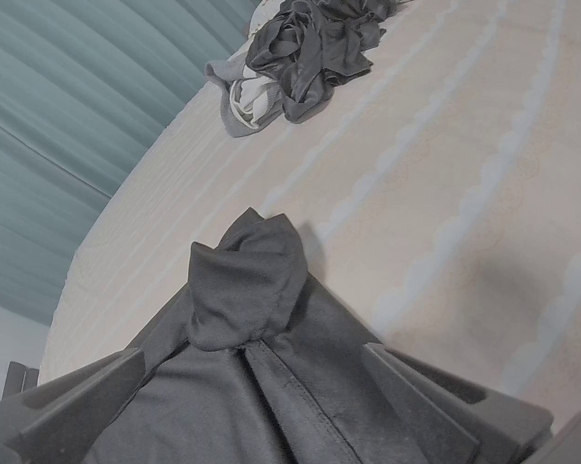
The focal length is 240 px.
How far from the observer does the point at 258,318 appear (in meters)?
0.150

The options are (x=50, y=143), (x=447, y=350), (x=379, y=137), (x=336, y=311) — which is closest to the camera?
(x=447, y=350)

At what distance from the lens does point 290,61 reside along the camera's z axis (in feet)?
0.912

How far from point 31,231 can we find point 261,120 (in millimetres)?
1894

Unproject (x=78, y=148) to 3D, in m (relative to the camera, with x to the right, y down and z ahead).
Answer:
(-1.229, -0.509, 1.024)

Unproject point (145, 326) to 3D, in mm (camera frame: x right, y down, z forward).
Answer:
(-174, 118, 246)

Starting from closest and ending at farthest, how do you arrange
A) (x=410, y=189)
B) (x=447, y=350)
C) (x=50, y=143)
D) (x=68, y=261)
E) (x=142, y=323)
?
(x=447, y=350)
(x=410, y=189)
(x=142, y=323)
(x=50, y=143)
(x=68, y=261)

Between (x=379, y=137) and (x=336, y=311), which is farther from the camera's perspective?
(x=379, y=137)

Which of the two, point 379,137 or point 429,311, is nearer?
point 429,311

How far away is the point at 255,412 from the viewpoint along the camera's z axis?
136mm

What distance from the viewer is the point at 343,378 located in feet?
0.412

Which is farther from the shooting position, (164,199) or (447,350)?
(164,199)

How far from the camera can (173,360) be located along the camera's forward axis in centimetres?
20.0

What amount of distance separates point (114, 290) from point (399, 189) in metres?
0.501

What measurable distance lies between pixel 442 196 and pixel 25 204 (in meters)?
1.991

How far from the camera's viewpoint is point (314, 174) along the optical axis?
0.230 metres

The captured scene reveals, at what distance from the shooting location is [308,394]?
13.0 centimetres

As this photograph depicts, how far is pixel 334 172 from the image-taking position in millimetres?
217

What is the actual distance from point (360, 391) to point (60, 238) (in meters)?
1.984

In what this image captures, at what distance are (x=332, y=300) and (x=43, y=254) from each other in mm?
2111

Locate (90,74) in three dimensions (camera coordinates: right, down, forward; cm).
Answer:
(-104.1, -87.4, 85.8)

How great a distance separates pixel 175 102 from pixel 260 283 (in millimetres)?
1462

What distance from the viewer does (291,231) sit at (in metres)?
0.170
